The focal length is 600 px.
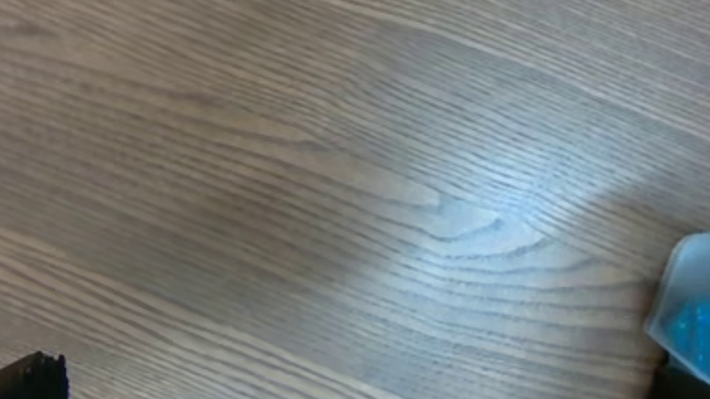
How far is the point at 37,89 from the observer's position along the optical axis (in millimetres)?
353

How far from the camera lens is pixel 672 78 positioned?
353 millimetres

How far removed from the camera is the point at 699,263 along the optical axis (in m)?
0.340

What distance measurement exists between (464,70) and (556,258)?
12.4cm

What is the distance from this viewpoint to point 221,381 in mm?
361

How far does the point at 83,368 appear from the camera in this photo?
1.182 ft

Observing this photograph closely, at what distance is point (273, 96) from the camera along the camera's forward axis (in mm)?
354

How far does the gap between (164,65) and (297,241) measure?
13.1 centimetres

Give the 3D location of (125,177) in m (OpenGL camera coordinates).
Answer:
(-0.137, 0.013, -0.356)

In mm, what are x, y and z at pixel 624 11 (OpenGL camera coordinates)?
(161, 112, -351)

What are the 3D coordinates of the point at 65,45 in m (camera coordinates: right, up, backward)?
(-0.173, 0.093, -0.352)

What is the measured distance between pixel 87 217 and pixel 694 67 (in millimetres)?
374

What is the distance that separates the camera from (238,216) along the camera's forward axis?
35.7 cm

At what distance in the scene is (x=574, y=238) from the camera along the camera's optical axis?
1.172ft

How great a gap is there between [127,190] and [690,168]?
337mm

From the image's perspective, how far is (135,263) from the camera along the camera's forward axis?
35.8 cm

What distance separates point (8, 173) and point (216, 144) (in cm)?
12.7

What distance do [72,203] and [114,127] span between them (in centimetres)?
5.2
